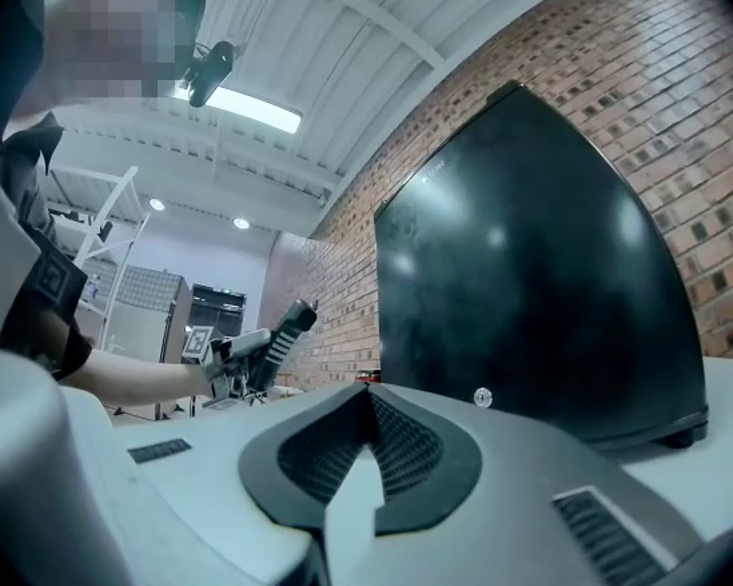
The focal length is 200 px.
- straight-line distance the spot at (455, 263) to the spot at (500, 267) (centimeters): 6.1
- straight-line distance the spot at (342, 98) to the spot at (402, 224) (centimeters): 186.7
- straight-line distance the spot at (366, 151) to the spot at (463, 130) (centimeters): 167.5
- greater camera distance (the spot at (402, 224), the spot at (342, 98)): spot at (342, 98)
- the spot at (463, 130) distance from lens (centimeters): 24.7
- camera depth of the spot at (455, 263) (centimeters): 24.4
- less depth (the spot at (366, 151) vs the spot at (377, 168)): spot at (377, 168)
